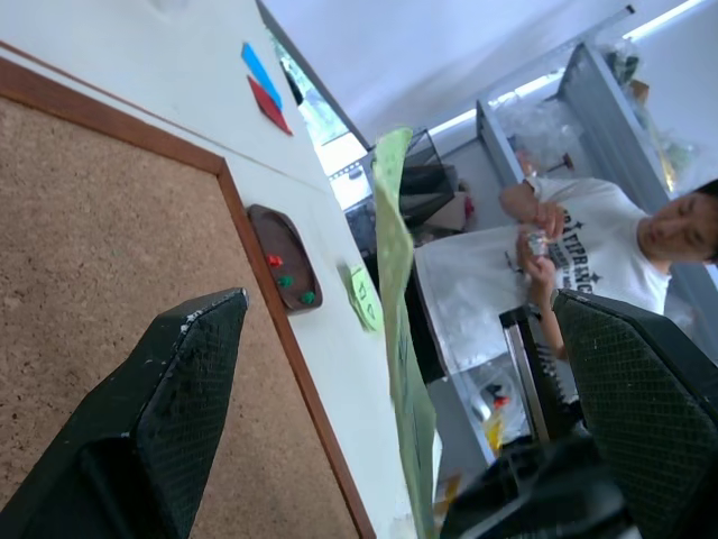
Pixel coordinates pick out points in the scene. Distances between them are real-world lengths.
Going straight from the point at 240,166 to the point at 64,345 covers 254 mm.
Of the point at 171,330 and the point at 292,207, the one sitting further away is the point at 292,207.
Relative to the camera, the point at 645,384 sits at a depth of 70 mm.
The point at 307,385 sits 293 mm from the camera.
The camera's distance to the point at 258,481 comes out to 205 mm.
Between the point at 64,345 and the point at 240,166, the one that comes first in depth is the point at 64,345.
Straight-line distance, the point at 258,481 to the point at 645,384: 183 mm.
